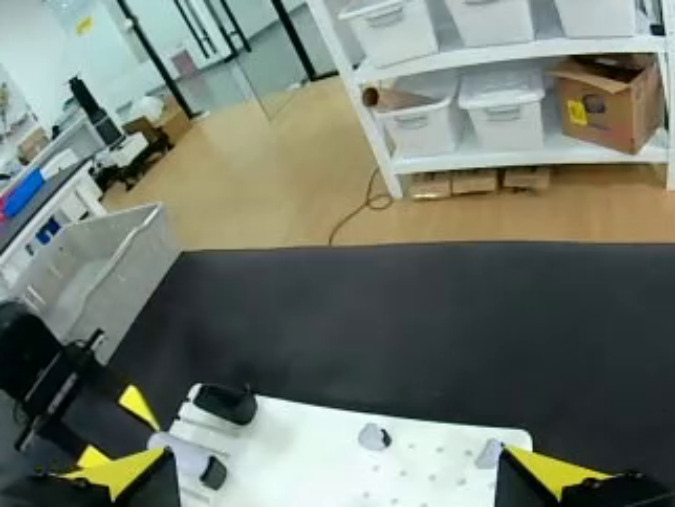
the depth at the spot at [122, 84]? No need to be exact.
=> 14 ft
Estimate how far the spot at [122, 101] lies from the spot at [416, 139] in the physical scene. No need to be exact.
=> 13 ft
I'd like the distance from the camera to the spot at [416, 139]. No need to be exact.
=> 5 ft
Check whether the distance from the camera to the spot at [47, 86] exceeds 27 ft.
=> Nope
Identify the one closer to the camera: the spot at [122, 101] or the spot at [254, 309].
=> The spot at [254, 309]
